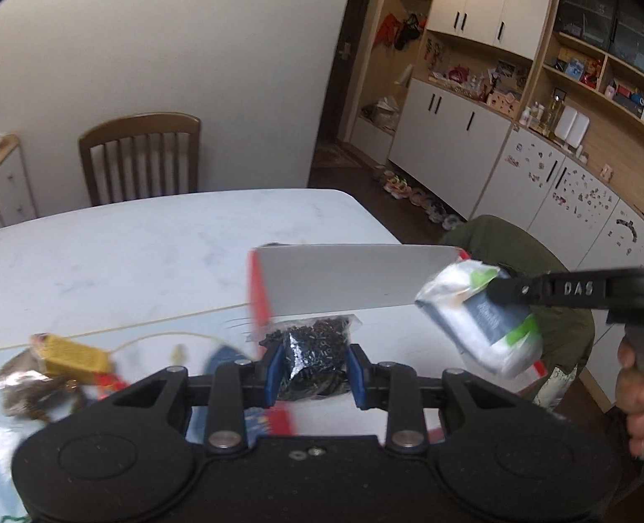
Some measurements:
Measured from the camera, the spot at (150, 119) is 86.0 cm away.
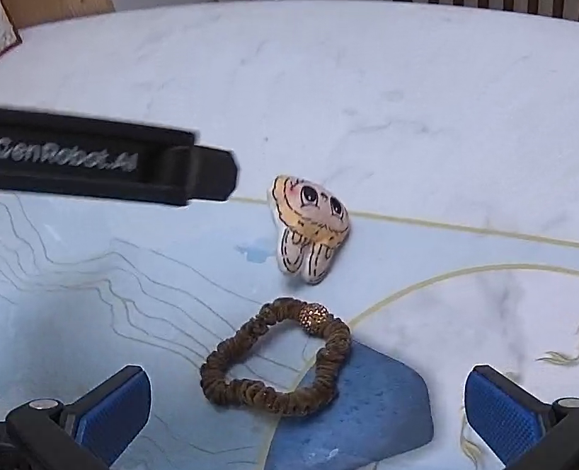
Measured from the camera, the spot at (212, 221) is 34.2 cm away.
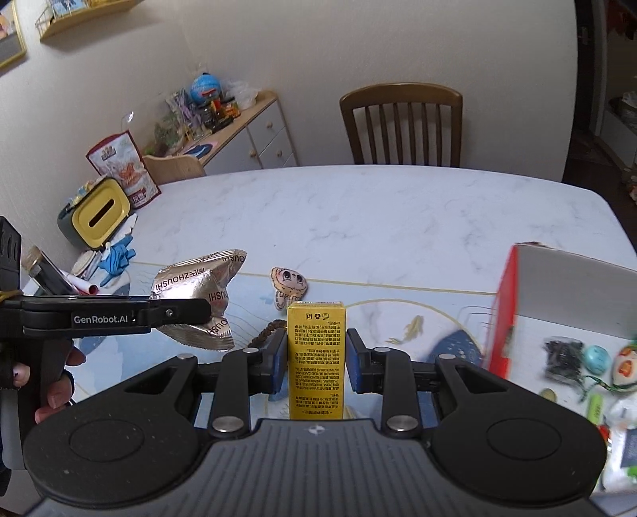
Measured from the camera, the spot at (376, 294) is 37.5 cm away.
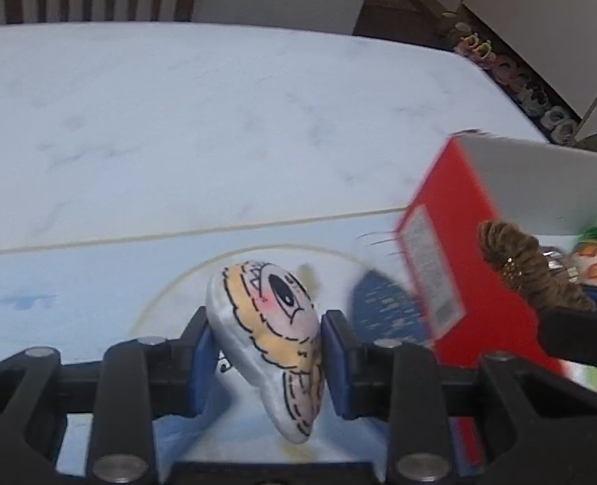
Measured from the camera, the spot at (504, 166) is 39.1 cm away.
